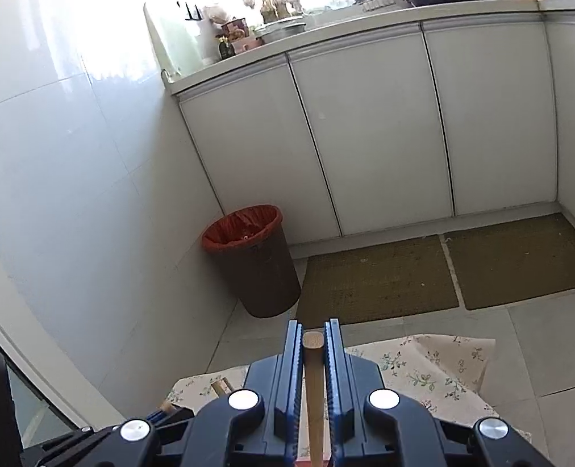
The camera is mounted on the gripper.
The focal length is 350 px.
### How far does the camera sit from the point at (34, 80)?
0.558 m

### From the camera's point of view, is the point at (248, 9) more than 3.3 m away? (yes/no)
No

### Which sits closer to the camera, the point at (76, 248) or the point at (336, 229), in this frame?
The point at (76, 248)

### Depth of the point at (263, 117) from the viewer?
1.059 m

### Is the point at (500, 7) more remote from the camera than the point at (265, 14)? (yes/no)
No

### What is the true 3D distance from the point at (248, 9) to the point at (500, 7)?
1.112 m

